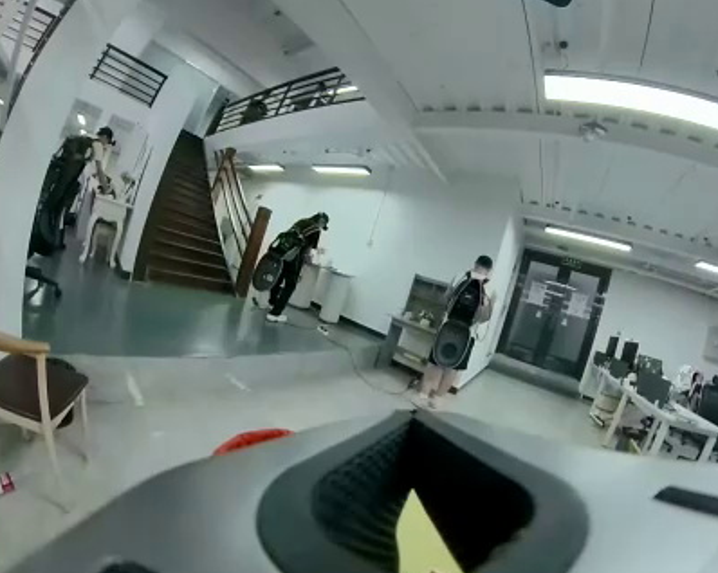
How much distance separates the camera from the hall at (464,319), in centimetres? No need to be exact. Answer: 247
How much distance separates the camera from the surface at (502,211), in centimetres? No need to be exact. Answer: 301
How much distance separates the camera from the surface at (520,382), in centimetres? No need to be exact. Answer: 407
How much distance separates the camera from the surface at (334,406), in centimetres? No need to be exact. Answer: 218
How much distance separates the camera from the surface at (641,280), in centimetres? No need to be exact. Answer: 337
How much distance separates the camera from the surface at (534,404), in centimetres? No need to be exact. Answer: 318
